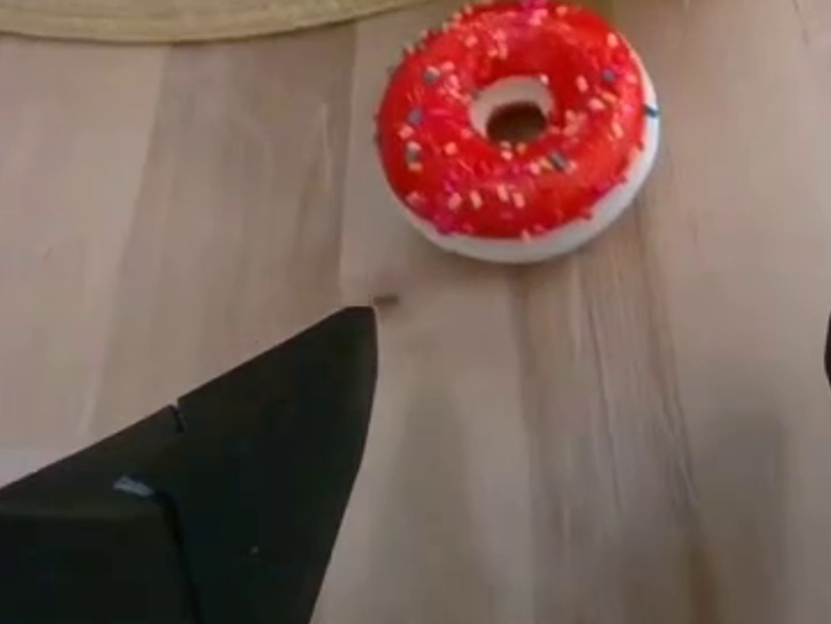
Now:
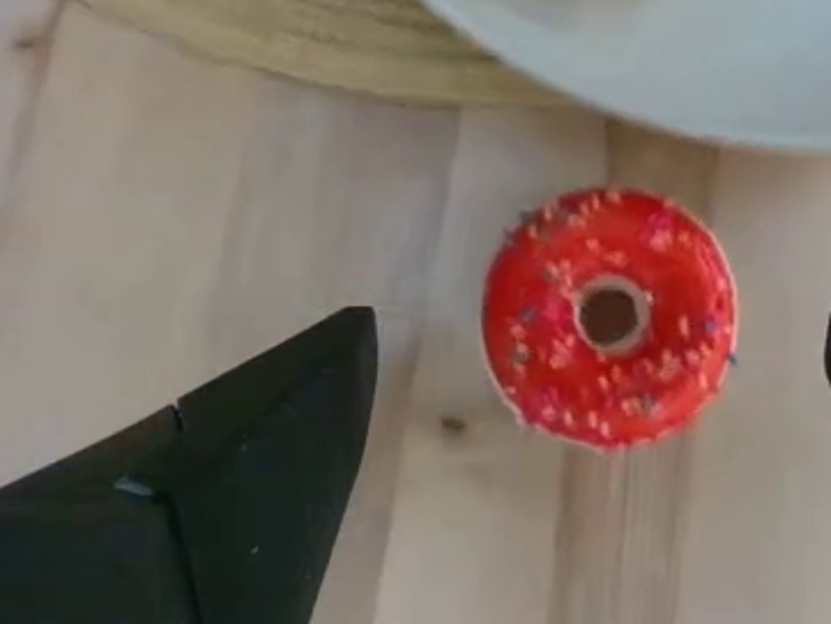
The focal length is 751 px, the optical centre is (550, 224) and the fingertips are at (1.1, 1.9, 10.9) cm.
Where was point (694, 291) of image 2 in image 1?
[585, 53]
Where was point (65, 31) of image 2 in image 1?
out of view
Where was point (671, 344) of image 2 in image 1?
[572, 104]
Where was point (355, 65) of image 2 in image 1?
[256, 13]
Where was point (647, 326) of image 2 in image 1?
[550, 109]
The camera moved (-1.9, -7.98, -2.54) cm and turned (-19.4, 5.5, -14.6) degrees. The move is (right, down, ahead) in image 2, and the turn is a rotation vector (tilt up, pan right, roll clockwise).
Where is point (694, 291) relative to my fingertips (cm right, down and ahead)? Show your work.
Same point in image 1: (585, 53)
Lens distortion: small
With the camera's turn undone = (585, 53) rotated by (19.4, -5.5, 14.6) degrees = (597, -238)
Disparity in y = -238 - 291 = -529 px
Pixels from centre = -238 - 224 = -462 px
Depth = (focal length × move down - pixels from centre × move ahead) / disparity = (751 × (-7.98) - (-462) × (-2.54)) / (-529) = (-5992.98 - 1173.48) / (-529) = -7166.46 / (-529) = 13.5 cm
Right of the camera = (x - centre x) × depth / focal length = (694 - 550) × 13.5 / 751 = 2.6 cm
Down from the camera = (y - centre y) × depth / focal length = (291 - 224) × 13.5 / 751 = 1.2 cm
Offset = (right, down, depth) - fingertips = (2.6, 1.2, 13.5) - (1.1, 1.9, 10.9) = (1.5, -0.7, 2.6) cm
If I closed now, would that point be between the fingertips? no
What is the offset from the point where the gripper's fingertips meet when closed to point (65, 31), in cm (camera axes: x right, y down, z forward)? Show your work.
Same point in image 1: out of view, so can't triangulate
Depth ≈ 15.7 cm
Right of the camera ≈ -10.3 cm
Down from the camera ≈ -4.1 cm
Offset = (right, down, depth) - fingertips = (-10.3, -4.1, 15.7) - (1.1, 1.9, 10.9) = (-11.4, -6.0, 4.8) cm
If I closed now, would that point be between the fingertips? no
